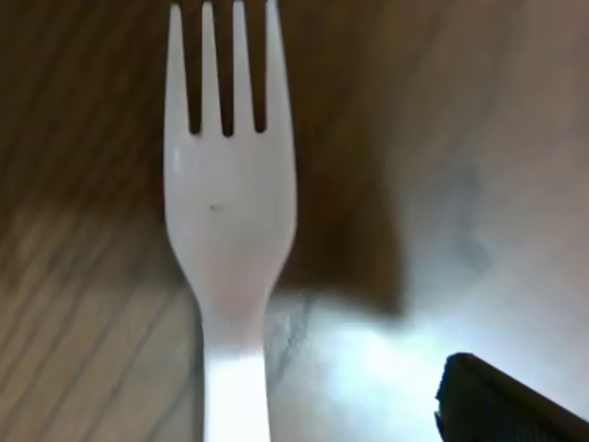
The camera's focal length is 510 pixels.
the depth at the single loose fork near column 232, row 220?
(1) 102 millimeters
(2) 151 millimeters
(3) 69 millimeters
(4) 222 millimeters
1
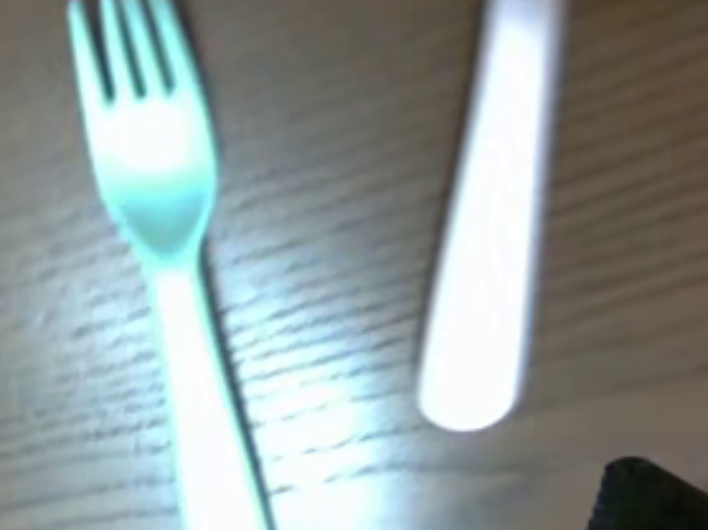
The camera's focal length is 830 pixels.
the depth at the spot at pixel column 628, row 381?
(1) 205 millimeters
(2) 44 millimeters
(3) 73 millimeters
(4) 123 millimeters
1
